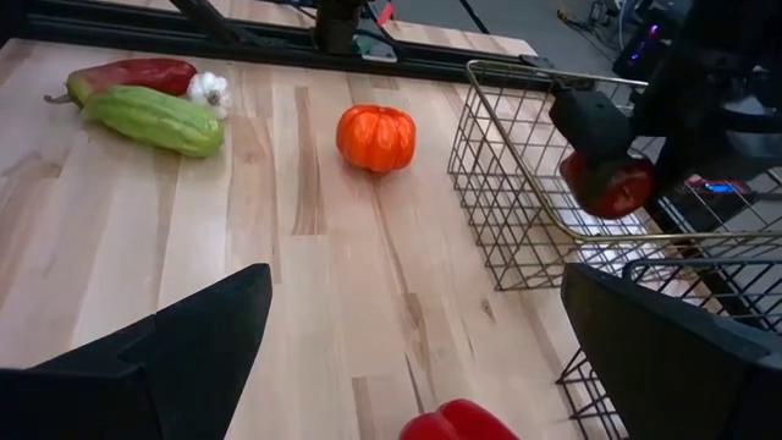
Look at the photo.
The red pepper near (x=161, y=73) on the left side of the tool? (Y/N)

Y

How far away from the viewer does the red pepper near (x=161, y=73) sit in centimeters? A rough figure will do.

41

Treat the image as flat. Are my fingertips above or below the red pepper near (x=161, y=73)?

below

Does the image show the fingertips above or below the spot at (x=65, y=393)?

above

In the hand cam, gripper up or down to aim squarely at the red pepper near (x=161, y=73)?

up

